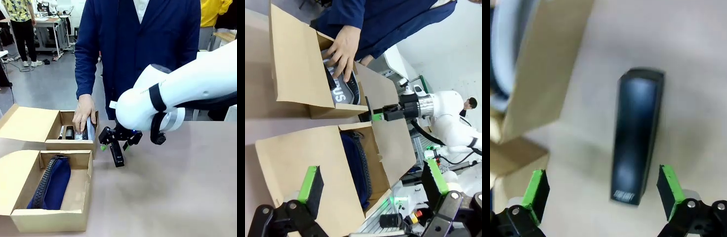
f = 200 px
What's the depth of the stapler @ x=636, y=134 in this frame?
~140mm
Between the surface at x=560, y=22 and the surface at x=659, y=157, which is further from where the shot was taken?
the surface at x=659, y=157
I'd like the distance from the camera to the surface at x=640, y=222.
~203mm
Out of the surface at x=669, y=170 and the surface at x=716, y=151, which is closer in?
the surface at x=669, y=170
how far is the stapler @ x=636, y=134 from the surface at x=712, y=115 in real life
~82mm
Where along the depth axis is the surface at x=712, y=115, counting from the camera?
~166mm
How much distance separates the camera from the surface at x=498, y=81?
~134mm
